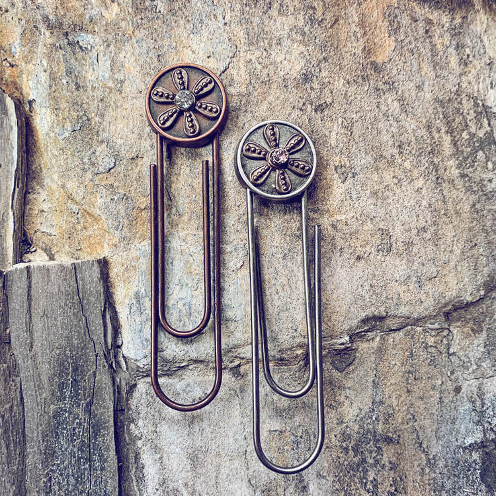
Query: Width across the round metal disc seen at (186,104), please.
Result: The span of the round metal disc seen at (186,104) from edge to edge is 22 millimetres.
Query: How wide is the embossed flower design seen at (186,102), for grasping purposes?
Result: The physical width of the embossed flower design seen at (186,102) comes out to 17 millimetres.
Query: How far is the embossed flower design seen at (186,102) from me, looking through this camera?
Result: The photo places the embossed flower design seen at (186,102) at a depth of 149 millimetres.
